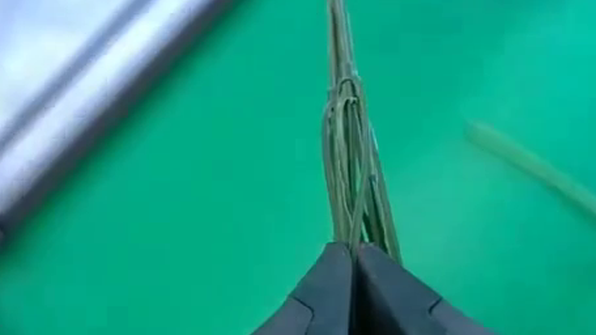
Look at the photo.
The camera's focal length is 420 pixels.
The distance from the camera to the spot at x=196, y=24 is 39.6 centimetres.
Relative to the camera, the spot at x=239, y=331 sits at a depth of 27.4 centimetres.
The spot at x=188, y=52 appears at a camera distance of 38.9 centimetres.
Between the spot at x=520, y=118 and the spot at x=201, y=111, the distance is 24.6 centimetres.
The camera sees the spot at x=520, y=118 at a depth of 30.2 centimetres.
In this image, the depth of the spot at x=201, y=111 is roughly 35.8 centimetres.
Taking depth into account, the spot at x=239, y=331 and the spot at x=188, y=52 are 24.8 centimetres apart.
